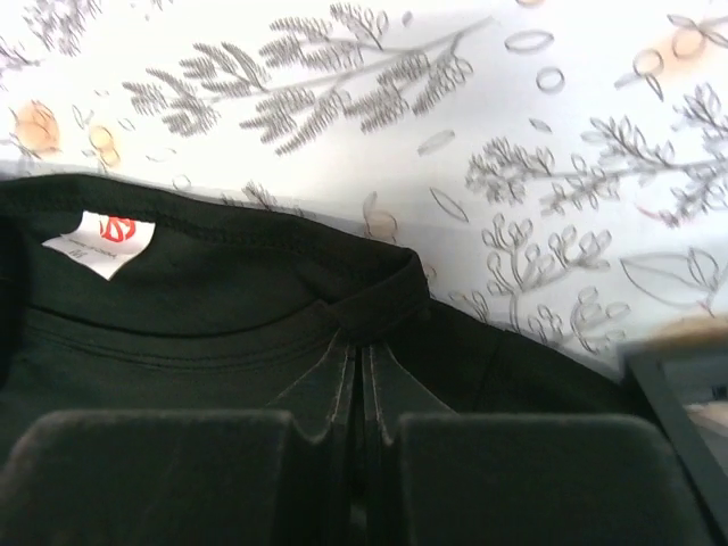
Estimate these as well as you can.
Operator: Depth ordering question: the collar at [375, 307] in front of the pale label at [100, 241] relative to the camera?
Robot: yes
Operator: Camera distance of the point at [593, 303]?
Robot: 13.3 cm
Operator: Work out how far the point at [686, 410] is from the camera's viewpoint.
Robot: 13.5 cm
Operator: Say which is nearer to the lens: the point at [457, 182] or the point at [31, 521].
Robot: the point at [31, 521]
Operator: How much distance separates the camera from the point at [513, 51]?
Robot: 11.7 cm
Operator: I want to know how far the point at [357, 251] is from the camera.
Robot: 13.9 cm
